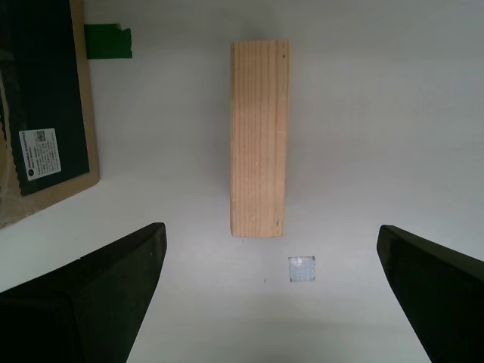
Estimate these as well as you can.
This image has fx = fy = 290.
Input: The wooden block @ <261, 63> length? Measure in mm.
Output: 122 mm
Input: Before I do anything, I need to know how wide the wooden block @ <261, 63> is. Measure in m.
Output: 0.034 m
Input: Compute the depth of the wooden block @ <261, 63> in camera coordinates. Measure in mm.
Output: 174 mm
